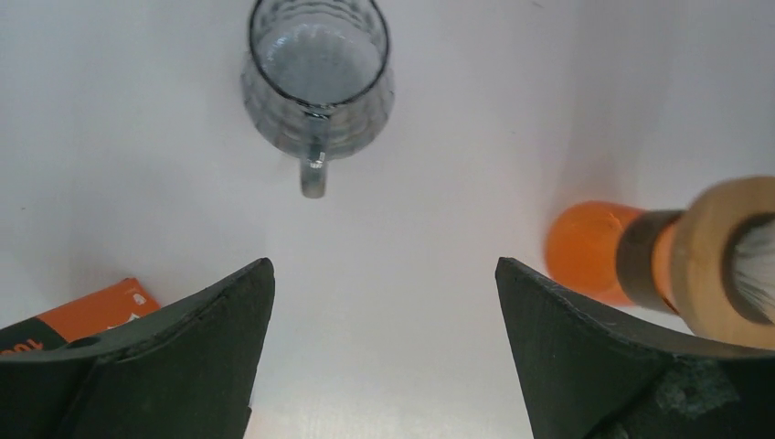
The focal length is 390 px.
gripper advance to level with the round light wooden collar (centimeters) ... 5.9
the round light wooden collar L-R distance from jaws (centimeters) ... 18.8 right
